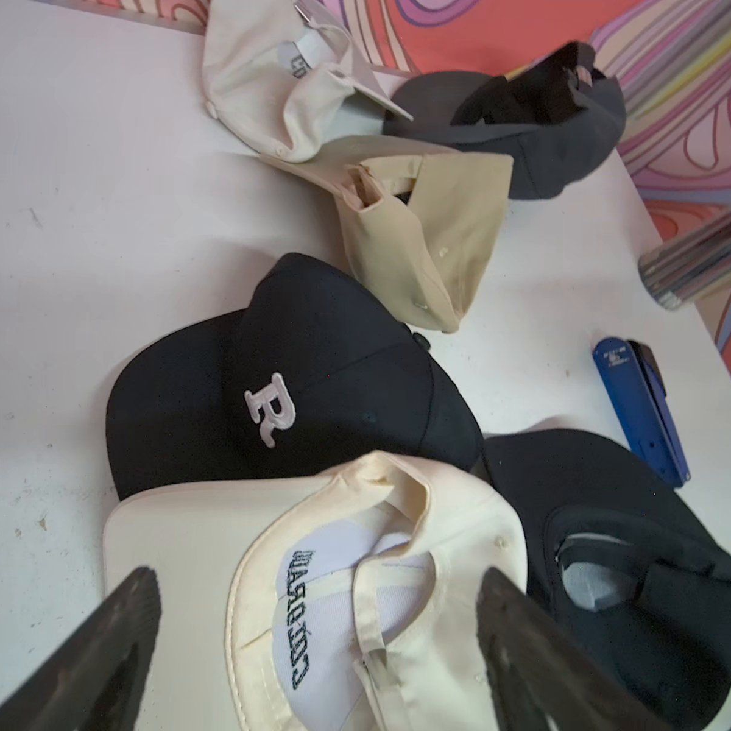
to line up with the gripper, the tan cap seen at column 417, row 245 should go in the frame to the left.
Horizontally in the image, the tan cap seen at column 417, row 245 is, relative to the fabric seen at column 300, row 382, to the right.
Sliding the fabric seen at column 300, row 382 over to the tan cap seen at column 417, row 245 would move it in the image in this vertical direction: up.
